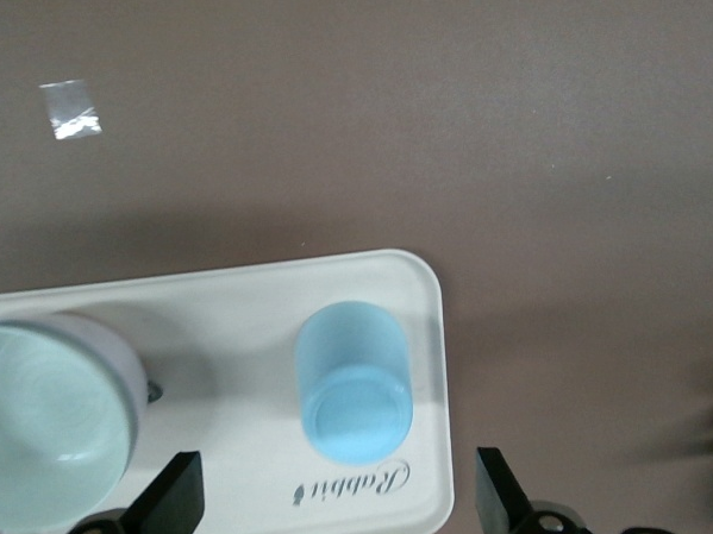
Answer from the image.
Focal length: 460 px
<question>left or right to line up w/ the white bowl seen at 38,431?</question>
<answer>left</answer>
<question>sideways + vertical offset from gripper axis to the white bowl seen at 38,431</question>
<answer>left 19.6 centimeters, then down 4.0 centimeters</answer>
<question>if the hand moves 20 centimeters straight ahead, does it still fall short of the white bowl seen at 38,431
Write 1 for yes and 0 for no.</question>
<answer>0</answer>
